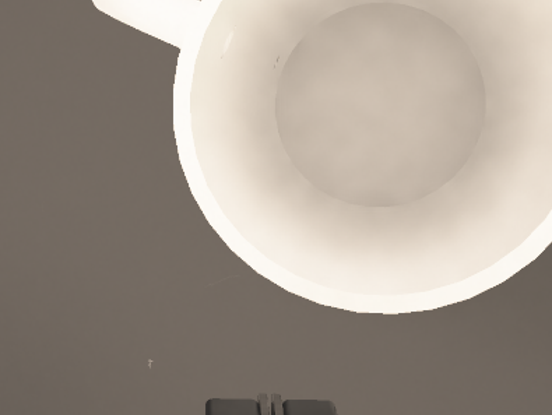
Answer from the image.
Question: the depth at the mug at column 383, row 97?
Answer: The mug at column 383, row 97 has a depth from the camera of 22.5 centimetres.

Question: In this image, is the spot at pixel column 260, row 178 over 40 centimetres away from the camera? Reply YES or NO.
Answer: NO

Question: How far does the spot at pixel column 182, row 130 lie from the point of view of this shot?
Answer: From the lens, the spot at pixel column 182, row 130 is about 12.4 centimetres away.

Question: What's the camera depth reading for the spot at pixel column 176, row 210?
Answer: The spot at pixel column 176, row 210 appears at a camera distance of 24.3 centimetres.

Question: Distance of the spot at pixel column 201, row 118 from the lens?
Answer: The spot at pixel column 201, row 118 lies at roughly 13.2 centimetres from the camera.

Question: Camera distance of the spot at pixel column 259, row 261?
Answer: In camera coordinates, the spot at pixel column 259, row 261 has a depth of 12.6 centimetres.

Question: Looking at this photo, what's the depth of the spot at pixel column 485, row 173?
Answer: From the lens, the spot at pixel column 485, row 173 is about 18.6 centimetres away.

Question: What's the depth of the spot at pixel column 520, row 327 in this frame?
Answer: The spot at pixel column 520, row 327 has a depth from the camera of 23.3 centimetres.

